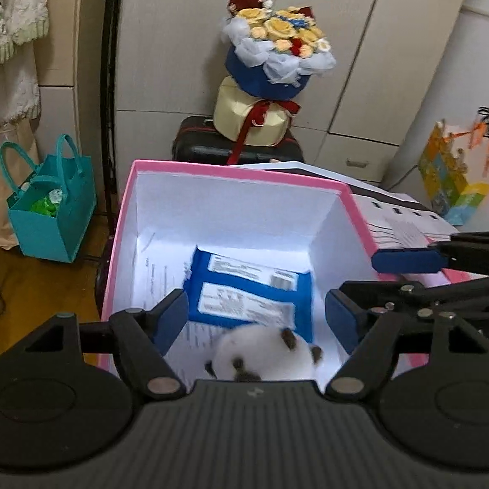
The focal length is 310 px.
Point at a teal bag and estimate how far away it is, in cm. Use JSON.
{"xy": [50, 238], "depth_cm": 71.7}
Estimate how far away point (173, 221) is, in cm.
31.0
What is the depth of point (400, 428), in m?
0.045
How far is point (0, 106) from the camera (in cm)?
69.5
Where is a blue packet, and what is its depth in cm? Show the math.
Position in the image: (230, 293)
Edges: (184, 282), (311, 308)
Size in the image = √((311 - 184)² + (308 - 282)²) = 130 px
Real size ≈ 12.5 cm
Depth = focal length · real size / size in the image = 310 · 12.5 / 130 = 29.8 cm
